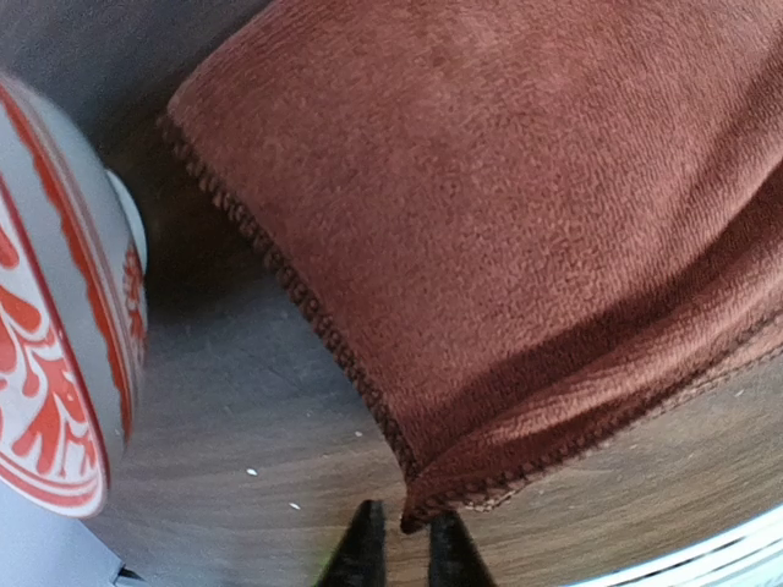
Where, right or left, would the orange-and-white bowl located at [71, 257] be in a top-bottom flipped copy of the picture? Left.
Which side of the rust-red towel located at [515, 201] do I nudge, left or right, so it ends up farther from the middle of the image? Left.
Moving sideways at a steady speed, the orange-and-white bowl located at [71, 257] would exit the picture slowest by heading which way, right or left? Right.
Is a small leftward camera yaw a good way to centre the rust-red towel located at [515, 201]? No.
